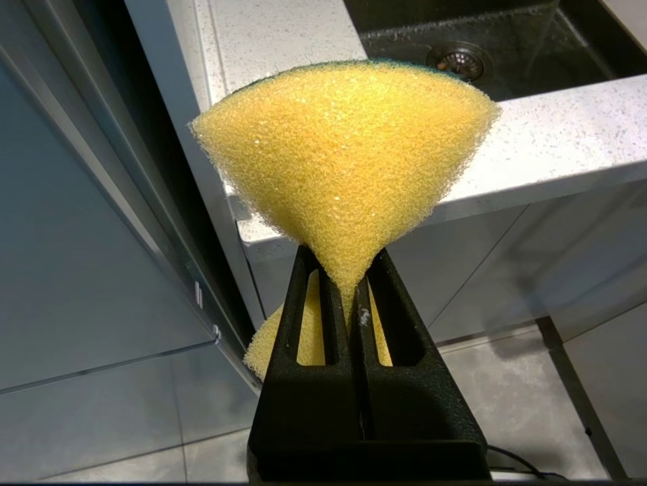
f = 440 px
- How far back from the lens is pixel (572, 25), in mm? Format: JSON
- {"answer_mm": 843}
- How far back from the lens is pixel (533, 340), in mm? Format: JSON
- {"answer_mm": 1019}
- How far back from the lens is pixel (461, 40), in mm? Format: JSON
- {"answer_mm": 844}
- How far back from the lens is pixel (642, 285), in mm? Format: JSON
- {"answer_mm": 791}
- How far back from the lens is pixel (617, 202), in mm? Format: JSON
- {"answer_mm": 499}
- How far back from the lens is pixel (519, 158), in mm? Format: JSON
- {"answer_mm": 422}
